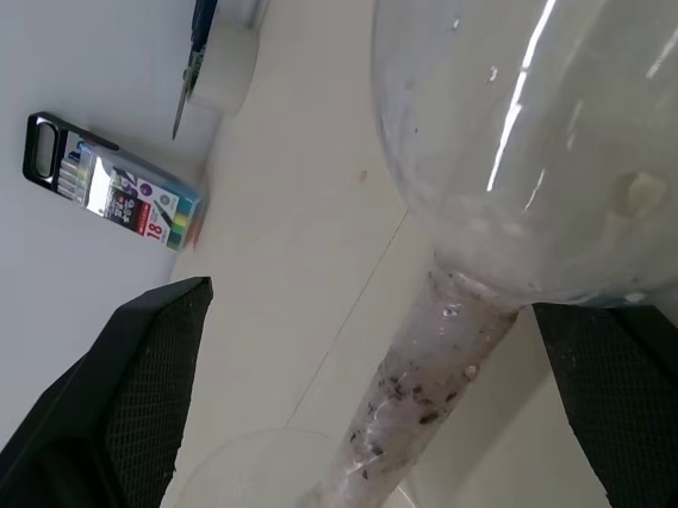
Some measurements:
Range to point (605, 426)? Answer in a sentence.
That's 7.5 centimetres.
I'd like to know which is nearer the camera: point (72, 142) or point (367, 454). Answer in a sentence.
Point (367, 454) is closest.
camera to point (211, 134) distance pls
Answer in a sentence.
I'd estimate 50.2 centimetres.
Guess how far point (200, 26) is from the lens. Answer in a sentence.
The camera is 38.4 centimetres from point (200, 26).
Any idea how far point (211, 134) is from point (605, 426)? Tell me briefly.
49.0 centimetres
